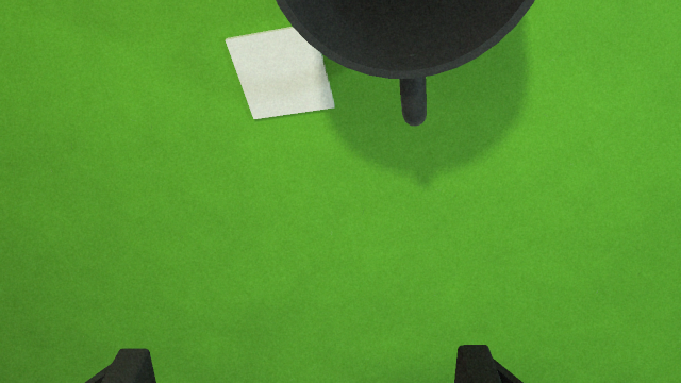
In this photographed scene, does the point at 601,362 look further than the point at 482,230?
Yes

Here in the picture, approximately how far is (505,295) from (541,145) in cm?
12.6

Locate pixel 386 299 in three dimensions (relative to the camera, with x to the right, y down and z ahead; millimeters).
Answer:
(34, 80, 382)

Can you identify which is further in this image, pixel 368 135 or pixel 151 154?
pixel 151 154

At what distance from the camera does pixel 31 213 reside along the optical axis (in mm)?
364

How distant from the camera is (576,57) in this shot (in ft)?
0.839

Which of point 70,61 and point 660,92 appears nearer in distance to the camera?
point 660,92

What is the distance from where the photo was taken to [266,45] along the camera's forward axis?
26.5cm

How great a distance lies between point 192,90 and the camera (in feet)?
0.949

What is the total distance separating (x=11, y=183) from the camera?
13.70 inches

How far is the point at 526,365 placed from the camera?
0.415m

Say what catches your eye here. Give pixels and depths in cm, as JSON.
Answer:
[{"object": "tile", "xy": [280, 72], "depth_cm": 27.4}]

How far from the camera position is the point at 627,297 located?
35.5cm

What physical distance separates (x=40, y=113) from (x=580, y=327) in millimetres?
390

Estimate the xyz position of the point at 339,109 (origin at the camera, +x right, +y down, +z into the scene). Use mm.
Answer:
(0, -46, 287)

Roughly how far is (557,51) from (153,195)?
255mm

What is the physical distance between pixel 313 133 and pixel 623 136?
169 millimetres

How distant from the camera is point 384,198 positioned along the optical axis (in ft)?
1.060
